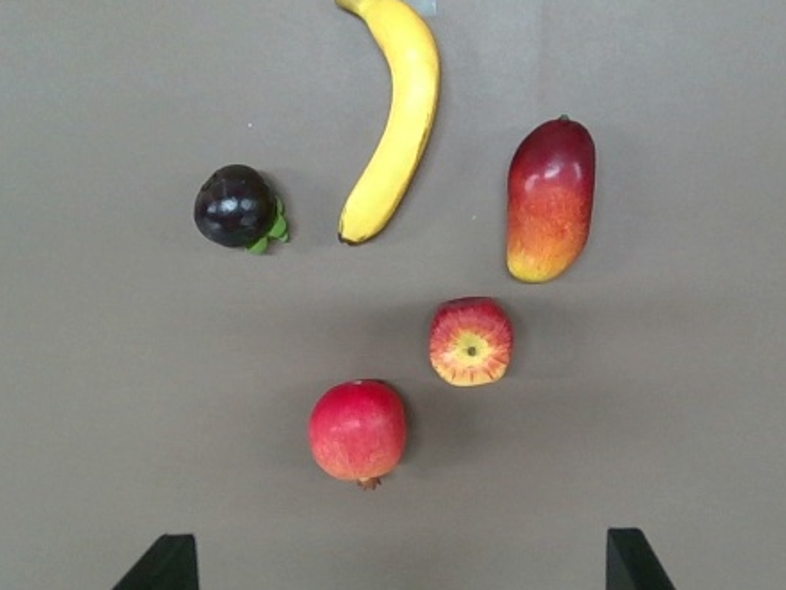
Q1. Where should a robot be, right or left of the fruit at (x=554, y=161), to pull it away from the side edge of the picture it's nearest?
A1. Left

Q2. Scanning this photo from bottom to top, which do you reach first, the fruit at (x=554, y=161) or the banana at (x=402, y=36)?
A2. The fruit

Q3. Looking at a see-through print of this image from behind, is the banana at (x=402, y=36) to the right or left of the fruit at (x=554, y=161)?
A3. Right

